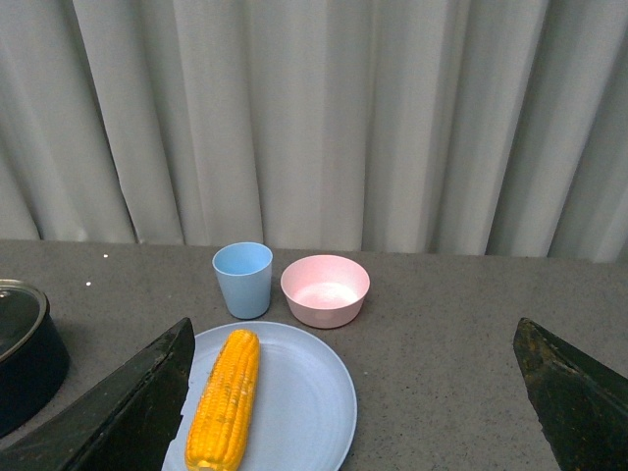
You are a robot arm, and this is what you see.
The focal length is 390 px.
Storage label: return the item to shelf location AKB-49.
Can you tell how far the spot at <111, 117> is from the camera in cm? 55.3
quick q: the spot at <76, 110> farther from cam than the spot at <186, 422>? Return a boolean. true
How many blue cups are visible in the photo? One blue cup
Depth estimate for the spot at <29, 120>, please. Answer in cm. 59.1
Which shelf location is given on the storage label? The shelf location given is AKB-49.
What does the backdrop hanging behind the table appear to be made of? Grey fabric
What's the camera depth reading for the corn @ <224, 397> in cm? 36.1
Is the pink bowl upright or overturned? The pink bowl is upright.
